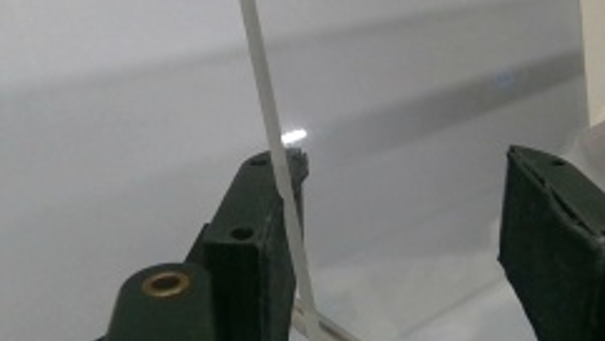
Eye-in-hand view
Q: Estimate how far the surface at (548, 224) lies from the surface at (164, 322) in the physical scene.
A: Close to 2.3 in.
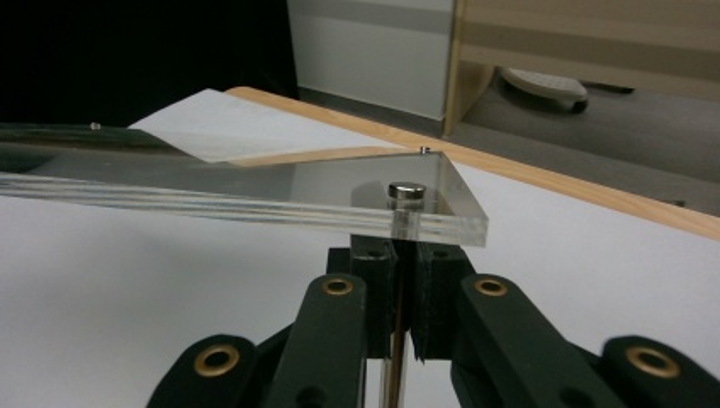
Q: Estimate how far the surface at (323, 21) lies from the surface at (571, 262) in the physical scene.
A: Close to 53.2 in.
